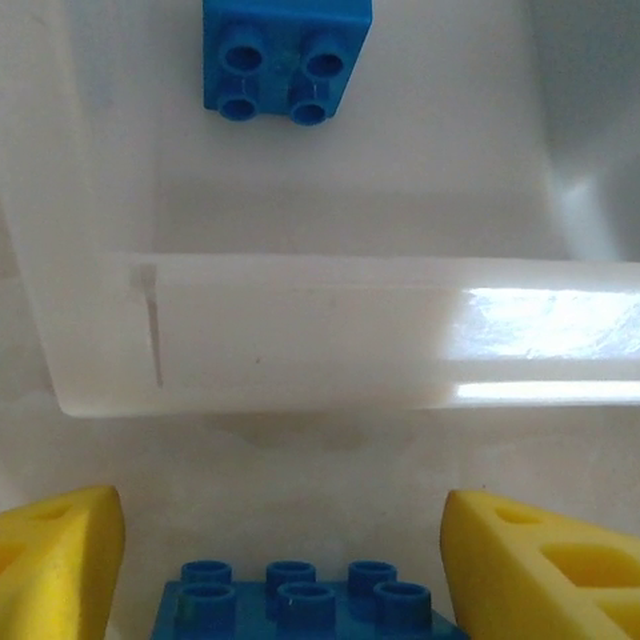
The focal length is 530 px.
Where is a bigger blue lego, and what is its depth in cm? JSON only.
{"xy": [204, 607], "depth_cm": 7.7}
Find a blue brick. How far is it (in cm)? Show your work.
Position in the image: (279, 56)
Endpoints: (204, 62), (355, 62)
Size in the image = 355 − 204 = 151 px
True size ≈ 3.1 cm
Distance = focal length × true size / size in the image = 530 × 3.1 / 151 = 10.9 cm
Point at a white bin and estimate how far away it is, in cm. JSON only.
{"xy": [475, 239], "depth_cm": 12.6}
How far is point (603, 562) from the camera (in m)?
0.071
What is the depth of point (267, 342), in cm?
7.8
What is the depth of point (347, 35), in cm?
10.0
